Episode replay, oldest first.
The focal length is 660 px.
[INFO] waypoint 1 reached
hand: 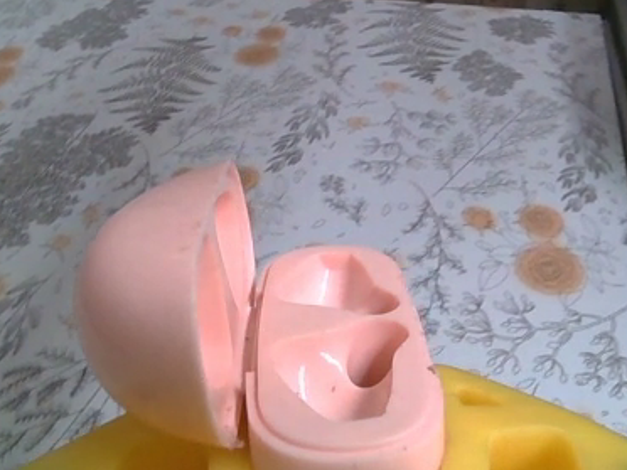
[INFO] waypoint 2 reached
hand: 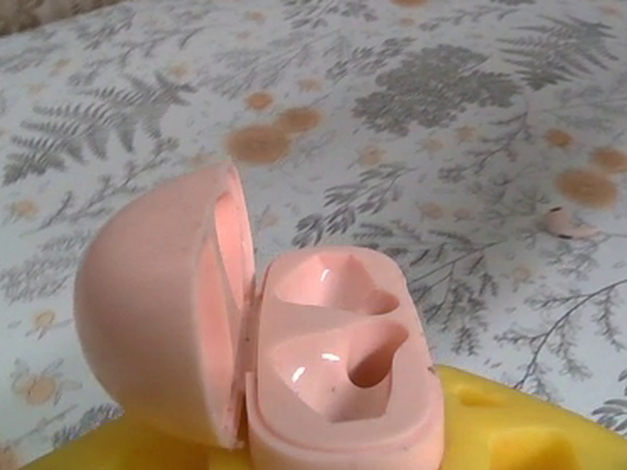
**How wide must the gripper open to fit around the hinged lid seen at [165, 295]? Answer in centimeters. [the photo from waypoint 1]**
2.0 cm

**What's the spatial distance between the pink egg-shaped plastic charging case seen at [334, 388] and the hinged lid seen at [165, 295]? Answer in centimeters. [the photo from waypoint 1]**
2.3 cm

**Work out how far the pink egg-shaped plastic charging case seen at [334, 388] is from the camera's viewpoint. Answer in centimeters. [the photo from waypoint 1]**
7.2 cm

